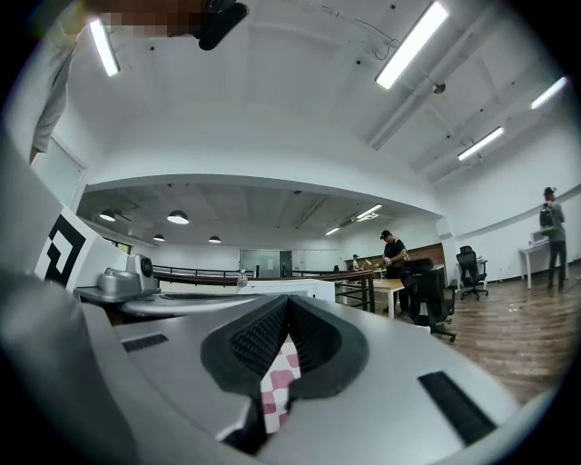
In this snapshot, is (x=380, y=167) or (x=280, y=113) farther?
(x=380, y=167)

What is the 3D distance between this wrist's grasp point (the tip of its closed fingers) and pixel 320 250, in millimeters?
6080

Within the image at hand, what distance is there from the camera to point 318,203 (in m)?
4.566

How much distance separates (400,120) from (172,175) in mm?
3696

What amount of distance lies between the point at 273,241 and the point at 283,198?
225.4 centimetres

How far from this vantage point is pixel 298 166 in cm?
176.1

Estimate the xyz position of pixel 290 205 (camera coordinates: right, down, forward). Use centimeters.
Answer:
(-5.2, -80.9, 467.1)

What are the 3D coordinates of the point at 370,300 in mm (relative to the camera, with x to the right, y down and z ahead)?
(1062, 952, 1569)

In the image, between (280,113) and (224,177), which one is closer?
(224,177)

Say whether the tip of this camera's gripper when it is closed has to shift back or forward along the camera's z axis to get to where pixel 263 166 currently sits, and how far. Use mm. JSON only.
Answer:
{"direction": "forward", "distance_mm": 1519}

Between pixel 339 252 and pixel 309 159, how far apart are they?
492.5cm

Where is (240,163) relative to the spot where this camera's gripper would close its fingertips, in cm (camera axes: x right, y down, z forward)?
(-63.3, -86.6, 145.0)

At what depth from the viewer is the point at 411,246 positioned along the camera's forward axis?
145.49 inches

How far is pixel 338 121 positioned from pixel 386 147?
1.256m

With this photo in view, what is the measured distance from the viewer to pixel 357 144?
2.262 metres

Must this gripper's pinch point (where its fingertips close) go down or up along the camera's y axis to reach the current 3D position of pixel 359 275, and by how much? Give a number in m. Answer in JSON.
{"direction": "down", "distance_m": 0.529}

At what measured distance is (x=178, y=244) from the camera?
479.2 cm

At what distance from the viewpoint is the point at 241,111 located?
1.781 metres

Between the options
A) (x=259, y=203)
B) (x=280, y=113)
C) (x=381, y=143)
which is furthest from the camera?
(x=259, y=203)

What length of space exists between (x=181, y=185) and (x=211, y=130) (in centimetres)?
238.7

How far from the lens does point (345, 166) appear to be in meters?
2.012

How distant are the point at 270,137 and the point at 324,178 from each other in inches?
39.09

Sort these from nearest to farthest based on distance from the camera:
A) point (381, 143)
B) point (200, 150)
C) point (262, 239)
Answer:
1. point (200, 150)
2. point (381, 143)
3. point (262, 239)

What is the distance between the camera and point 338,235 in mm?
6022

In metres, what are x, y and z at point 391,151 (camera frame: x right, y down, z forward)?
(2.249, -1.752, 2.433)

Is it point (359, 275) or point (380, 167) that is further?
point (380, 167)

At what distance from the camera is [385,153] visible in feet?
8.090
